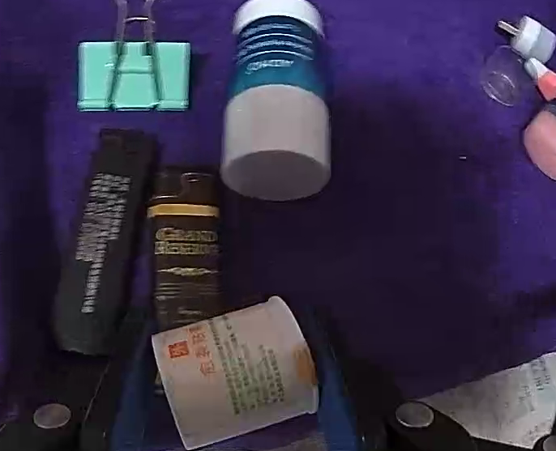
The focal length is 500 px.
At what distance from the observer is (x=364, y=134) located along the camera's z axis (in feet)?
0.677

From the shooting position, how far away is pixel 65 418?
0.077 m

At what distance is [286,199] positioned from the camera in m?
0.185

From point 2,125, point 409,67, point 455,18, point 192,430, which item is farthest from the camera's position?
point 455,18

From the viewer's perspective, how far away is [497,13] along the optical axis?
0.261 metres

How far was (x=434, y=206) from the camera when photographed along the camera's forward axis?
200 millimetres

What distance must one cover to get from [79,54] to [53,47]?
1.2 centimetres

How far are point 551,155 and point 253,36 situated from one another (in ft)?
0.497

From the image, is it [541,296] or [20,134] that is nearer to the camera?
[20,134]

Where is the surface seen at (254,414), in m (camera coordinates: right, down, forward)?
(-0.005, 0.041, 0.102)

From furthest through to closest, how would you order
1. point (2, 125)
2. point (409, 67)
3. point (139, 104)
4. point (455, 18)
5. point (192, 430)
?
point (455, 18)
point (409, 67)
point (139, 104)
point (2, 125)
point (192, 430)

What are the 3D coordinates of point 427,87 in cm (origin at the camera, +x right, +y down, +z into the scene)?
(7.3, -6.5, 22.7)

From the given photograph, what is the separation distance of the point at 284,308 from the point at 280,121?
0.224 ft

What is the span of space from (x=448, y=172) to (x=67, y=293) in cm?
16.1

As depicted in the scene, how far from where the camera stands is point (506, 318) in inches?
7.37

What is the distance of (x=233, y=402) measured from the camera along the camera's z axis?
100mm

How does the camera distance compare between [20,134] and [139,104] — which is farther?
[139,104]

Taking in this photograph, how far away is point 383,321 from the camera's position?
17.6 centimetres

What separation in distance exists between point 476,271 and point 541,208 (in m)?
0.056

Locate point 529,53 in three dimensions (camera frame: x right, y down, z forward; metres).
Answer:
(0.146, -0.095, 0.246)

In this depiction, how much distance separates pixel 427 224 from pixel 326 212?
0.044 meters

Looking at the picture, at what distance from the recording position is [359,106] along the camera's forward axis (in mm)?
212

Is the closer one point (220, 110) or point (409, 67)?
point (220, 110)
